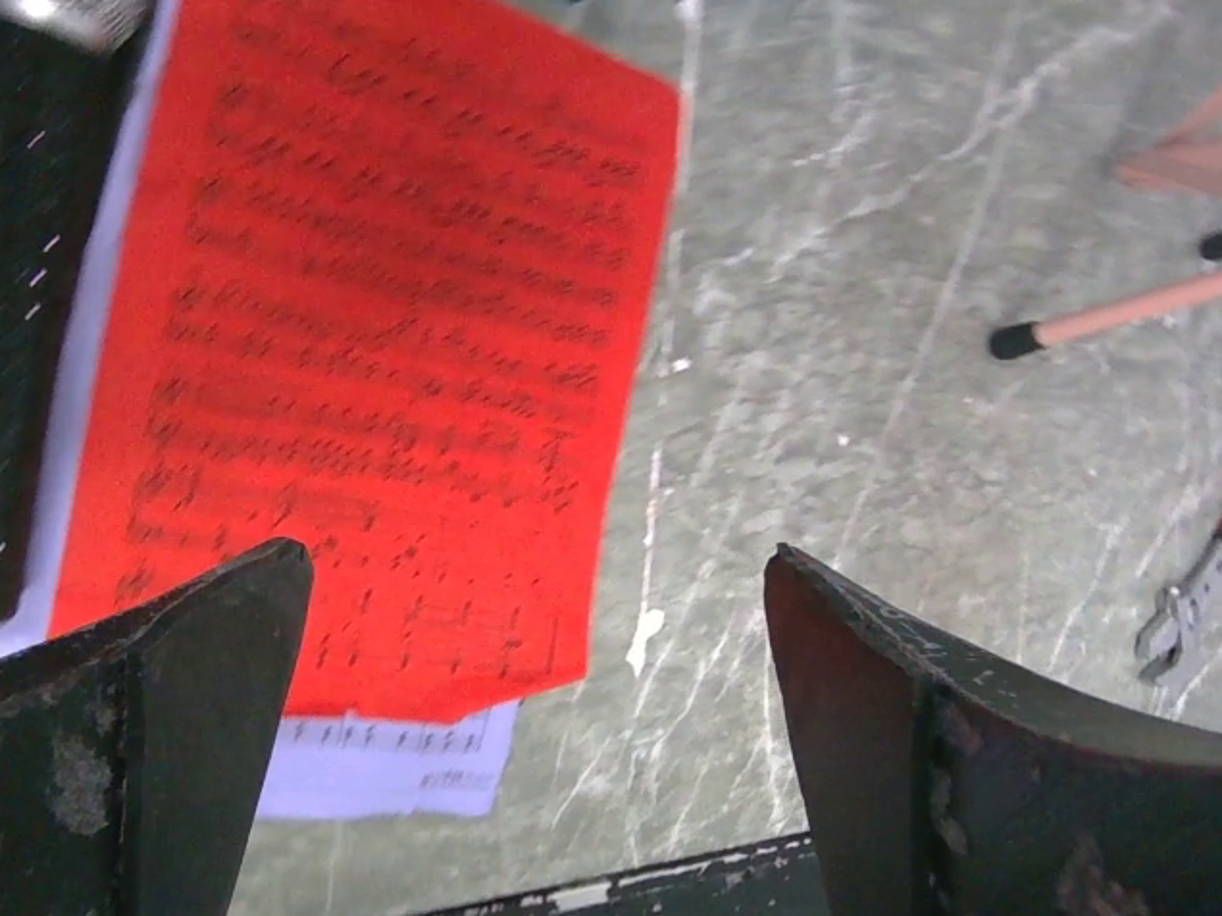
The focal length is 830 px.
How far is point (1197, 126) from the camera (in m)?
0.47
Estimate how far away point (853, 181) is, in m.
0.43
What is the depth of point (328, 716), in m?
0.34
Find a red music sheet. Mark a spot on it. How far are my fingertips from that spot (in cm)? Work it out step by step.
Where the fingertips would meet: pixel (533, 557), depth ≈ 14.9 cm
Red music sheet: pixel (391, 339), depth ≈ 33.4 cm
Forward = object depth - fingertip depth = 33.4 - 14.9 = 18.5 cm
Right of the fingertips ≈ -6.5 cm
Down from the fingertips ≈ -6.6 cm
Distance = √(forward² + right² + down²) = √(18.5² + (-6.5)² + (-6.6)²) = 20.7 cm
